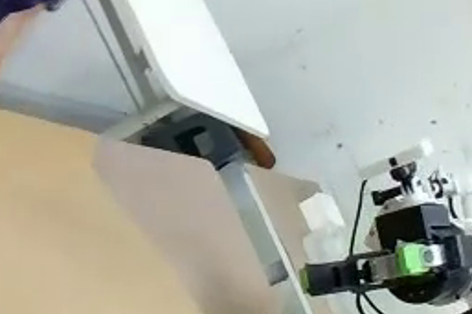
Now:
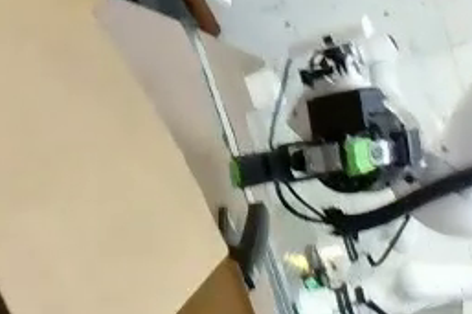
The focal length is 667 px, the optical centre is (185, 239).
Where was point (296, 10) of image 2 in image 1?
[346, 131]
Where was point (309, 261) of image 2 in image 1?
out of view
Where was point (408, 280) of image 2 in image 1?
out of view
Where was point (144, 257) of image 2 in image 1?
out of view
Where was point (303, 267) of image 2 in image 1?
out of view
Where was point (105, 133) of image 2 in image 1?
[94, 270]
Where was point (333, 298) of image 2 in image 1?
out of view
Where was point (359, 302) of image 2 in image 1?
out of view
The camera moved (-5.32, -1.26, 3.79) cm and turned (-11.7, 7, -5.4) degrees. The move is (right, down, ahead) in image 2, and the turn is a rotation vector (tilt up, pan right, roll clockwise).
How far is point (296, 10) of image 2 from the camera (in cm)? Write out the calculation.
Match in image 1: (346, 131)
Lens distortion: too large to triangulate
Estimated depth: about 310.2 cm
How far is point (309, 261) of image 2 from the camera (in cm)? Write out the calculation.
Match in image 1: out of view, so can't triangulate
Estimated depth: about 216.6 cm
